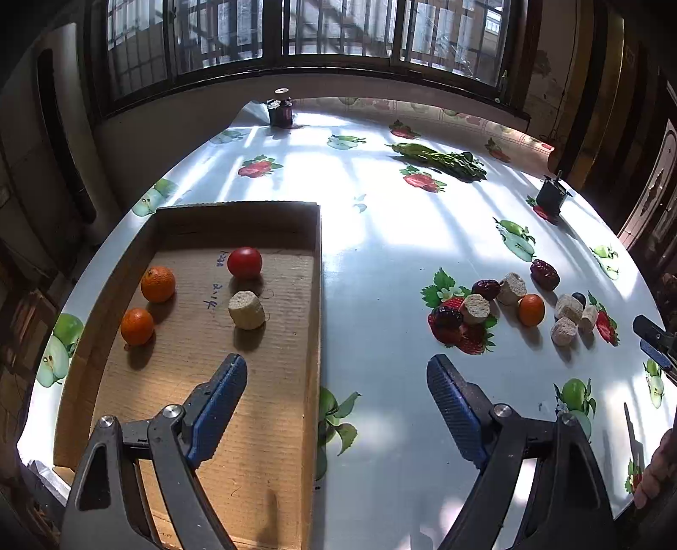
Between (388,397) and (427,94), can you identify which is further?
(427,94)

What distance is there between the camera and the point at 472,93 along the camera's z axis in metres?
0.889

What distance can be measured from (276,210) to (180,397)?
0.645 feet

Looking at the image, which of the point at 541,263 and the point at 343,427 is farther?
the point at 541,263

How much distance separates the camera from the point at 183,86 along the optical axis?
0.901m

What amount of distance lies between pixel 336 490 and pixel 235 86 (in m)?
1.474

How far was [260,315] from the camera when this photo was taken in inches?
7.65

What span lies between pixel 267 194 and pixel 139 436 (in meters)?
0.323

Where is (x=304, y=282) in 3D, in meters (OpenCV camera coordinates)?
(-0.030, -0.002, 0.234)

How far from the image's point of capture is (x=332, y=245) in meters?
0.269

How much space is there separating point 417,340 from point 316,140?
445mm

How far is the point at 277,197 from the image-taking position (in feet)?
1.059

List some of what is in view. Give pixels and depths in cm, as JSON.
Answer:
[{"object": "cardboard tray", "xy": [315, 322], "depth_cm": 18.3}, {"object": "beige cylinder", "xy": [246, 310], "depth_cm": 18.3}, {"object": "red tomato", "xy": [244, 262], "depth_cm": 21.4}, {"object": "dark jar", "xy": [280, 112], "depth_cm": 50.4}]

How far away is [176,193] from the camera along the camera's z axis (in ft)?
1.072

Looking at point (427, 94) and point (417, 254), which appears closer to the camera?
point (417, 254)

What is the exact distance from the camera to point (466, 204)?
345 millimetres

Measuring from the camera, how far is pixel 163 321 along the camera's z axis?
19.5 centimetres

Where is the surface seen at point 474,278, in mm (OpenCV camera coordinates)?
(146, -7, 249)
